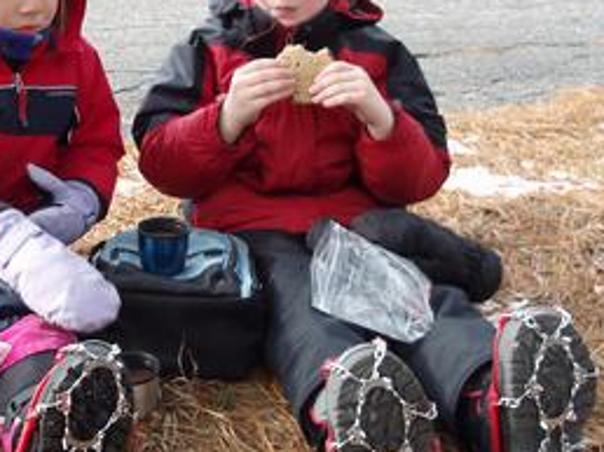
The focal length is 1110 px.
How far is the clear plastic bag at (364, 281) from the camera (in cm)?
247.3
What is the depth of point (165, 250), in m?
2.566
